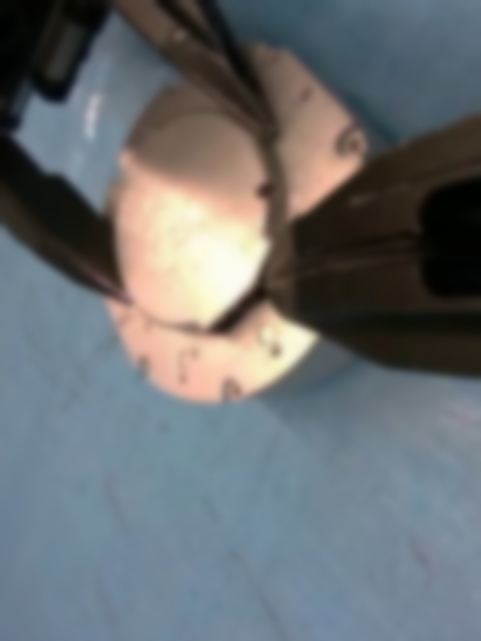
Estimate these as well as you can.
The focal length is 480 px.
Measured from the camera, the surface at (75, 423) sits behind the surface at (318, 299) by 15.7 cm.
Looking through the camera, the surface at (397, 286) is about 6.2 cm away.
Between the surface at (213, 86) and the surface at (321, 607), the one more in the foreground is the surface at (213, 86).
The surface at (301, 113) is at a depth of 10.6 cm.
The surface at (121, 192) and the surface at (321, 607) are 13.6 cm apart.
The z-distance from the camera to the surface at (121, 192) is 14.6 cm.
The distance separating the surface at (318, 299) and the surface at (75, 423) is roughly 19.1 cm.
